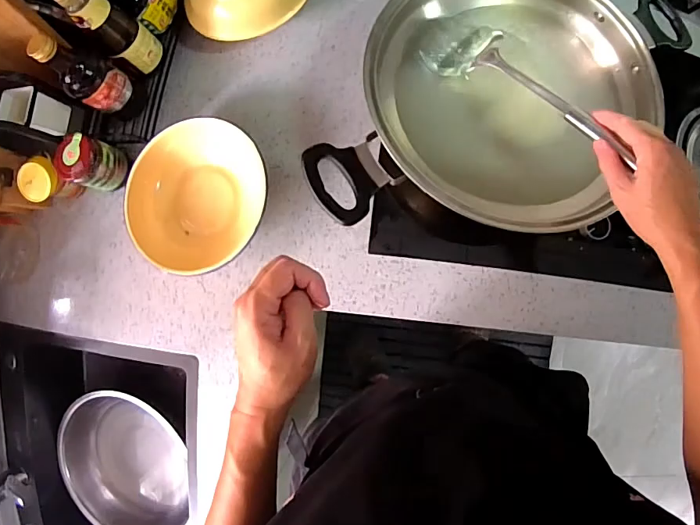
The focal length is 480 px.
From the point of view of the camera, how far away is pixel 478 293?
2.135 ft

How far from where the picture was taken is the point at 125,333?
0.697m

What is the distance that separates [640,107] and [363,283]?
1.453ft

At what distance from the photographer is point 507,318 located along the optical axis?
0.650 meters

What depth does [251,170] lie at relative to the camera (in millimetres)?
682

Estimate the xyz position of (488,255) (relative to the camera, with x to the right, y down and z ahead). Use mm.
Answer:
(251, -15, 854)

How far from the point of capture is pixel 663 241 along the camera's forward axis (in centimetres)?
34.3

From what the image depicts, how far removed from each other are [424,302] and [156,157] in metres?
0.434

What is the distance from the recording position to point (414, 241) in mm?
822

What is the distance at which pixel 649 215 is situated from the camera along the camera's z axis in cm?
35.1

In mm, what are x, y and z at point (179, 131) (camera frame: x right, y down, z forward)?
(-251, -195, 657)

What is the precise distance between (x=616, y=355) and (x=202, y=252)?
4.443 feet

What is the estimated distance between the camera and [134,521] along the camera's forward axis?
85.1 centimetres

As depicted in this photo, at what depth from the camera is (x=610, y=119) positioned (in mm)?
397

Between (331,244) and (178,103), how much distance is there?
1.105 ft

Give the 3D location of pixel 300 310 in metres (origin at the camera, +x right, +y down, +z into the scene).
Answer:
(-0.040, 0.038, 0.388)
